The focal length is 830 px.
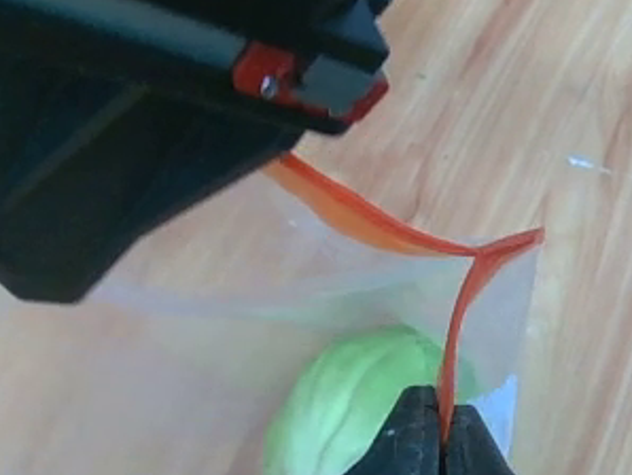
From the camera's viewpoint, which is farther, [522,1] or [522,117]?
[522,1]

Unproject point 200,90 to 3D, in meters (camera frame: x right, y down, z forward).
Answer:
(-0.012, -0.016, 0.096)

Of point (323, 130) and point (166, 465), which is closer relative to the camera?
point (323, 130)

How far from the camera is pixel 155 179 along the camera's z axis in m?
0.14

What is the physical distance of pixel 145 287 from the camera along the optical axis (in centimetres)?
44.0

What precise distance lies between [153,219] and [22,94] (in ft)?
0.11

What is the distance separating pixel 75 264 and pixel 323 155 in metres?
0.31

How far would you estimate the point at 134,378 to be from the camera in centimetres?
41.6

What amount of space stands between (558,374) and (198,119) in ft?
0.94

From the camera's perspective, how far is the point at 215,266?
0.44 metres

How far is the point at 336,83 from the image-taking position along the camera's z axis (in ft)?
0.32

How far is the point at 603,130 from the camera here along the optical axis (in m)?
0.43

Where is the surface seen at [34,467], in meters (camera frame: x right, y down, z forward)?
(-0.131, 0.109, 0.404)

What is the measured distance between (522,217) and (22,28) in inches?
14.13

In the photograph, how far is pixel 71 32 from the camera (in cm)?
8.5

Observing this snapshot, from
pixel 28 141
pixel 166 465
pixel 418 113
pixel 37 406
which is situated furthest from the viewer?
pixel 418 113

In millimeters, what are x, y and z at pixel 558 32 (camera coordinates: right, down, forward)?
(138, -117, 468)

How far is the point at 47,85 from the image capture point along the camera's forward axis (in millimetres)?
120

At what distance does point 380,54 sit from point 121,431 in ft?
1.12

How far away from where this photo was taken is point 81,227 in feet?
0.48

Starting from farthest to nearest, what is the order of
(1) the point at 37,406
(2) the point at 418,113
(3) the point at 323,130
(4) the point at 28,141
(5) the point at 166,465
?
(2) the point at 418,113
(1) the point at 37,406
(5) the point at 166,465
(4) the point at 28,141
(3) the point at 323,130

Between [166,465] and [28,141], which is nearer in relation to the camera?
[28,141]
